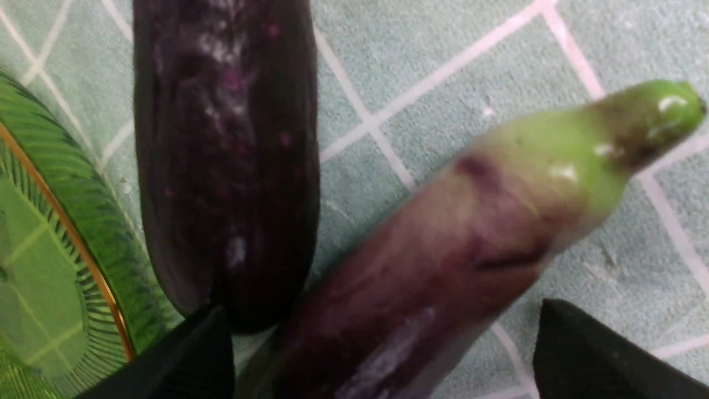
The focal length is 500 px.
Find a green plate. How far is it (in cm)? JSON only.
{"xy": [82, 312], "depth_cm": 20.4}
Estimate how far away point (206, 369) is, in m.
0.103
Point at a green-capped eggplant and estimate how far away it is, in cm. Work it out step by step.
Location: (383, 328)
Edges: (414, 193), (518, 297)
Span in pixels = sqrt((518 - 414)**2 + (297 - 193)**2) = 147 px
Real span ~ 3.0 cm
Distance = focal length * real span / span in pixels = 500 * 3.0 / 147 = 10.2 cm
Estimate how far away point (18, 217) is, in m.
0.200
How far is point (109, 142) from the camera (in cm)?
16.1
